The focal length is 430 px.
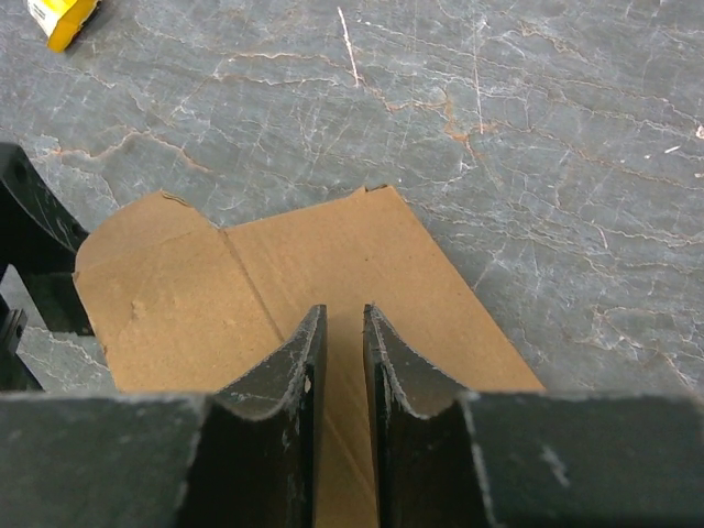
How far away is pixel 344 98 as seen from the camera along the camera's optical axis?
28.8 centimetres

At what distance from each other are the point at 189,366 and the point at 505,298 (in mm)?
169

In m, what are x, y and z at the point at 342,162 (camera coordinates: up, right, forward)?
(0.066, -0.005, 0.277)

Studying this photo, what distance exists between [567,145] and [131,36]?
33.8cm

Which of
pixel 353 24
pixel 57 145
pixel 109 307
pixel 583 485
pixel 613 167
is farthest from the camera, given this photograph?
pixel 57 145

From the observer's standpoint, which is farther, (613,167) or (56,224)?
(613,167)

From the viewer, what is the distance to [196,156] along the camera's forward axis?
0.302 meters

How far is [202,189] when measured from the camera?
0.294 metres

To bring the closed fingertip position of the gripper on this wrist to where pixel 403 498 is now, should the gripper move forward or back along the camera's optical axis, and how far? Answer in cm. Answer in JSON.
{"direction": "back", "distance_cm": 8.1}

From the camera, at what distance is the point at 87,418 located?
0.033 metres

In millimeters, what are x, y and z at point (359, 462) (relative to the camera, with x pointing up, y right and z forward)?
(-63, 3, 137)

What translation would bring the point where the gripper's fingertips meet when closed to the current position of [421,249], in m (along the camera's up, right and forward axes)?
(0.025, 0.035, 0.047)

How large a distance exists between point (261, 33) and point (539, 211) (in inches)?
9.25

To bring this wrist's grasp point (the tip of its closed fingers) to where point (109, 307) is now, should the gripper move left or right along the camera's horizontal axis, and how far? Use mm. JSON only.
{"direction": "left", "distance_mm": 78}

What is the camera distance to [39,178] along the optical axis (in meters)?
0.169

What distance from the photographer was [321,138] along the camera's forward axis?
11.20 inches

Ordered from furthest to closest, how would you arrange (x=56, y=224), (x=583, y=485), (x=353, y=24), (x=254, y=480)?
1. (x=353, y=24)
2. (x=56, y=224)
3. (x=254, y=480)
4. (x=583, y=485)

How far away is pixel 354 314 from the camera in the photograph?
16.3cm

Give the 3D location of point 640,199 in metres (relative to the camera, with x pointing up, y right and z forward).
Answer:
(0.036, 0.159, 0.233)

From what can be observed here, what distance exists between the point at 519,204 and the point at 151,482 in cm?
24.9

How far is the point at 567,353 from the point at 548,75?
16.7cm

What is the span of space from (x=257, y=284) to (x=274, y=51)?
22.6cm

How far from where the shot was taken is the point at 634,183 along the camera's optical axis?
236 millimetres

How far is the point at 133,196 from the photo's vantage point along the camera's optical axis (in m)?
0.306

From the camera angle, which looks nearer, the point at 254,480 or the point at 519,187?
the point at 254,480

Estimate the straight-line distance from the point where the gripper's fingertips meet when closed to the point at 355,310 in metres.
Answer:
0.015

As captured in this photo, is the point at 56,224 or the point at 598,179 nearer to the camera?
the point at 56,224
